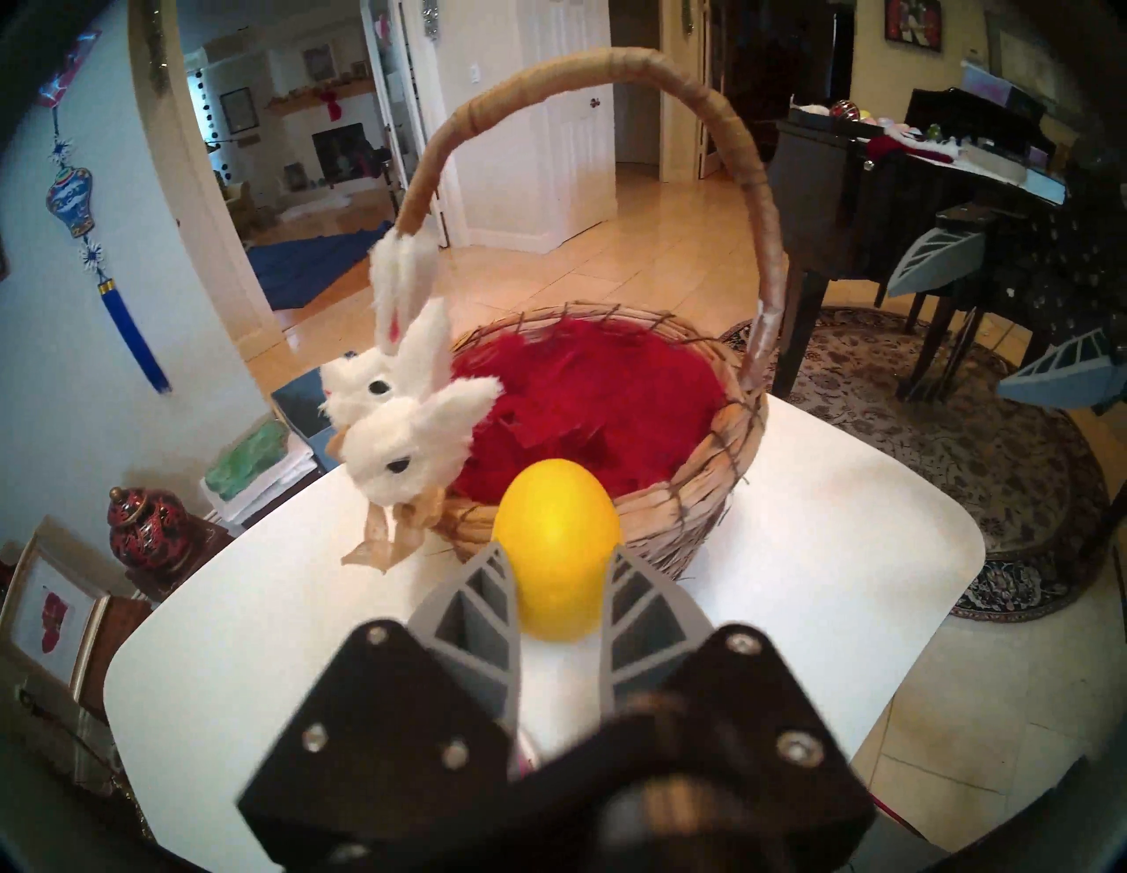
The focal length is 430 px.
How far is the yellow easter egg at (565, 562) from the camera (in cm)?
12.7
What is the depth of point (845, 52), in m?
3.12
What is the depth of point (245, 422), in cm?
124.5
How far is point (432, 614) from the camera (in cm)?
8.9
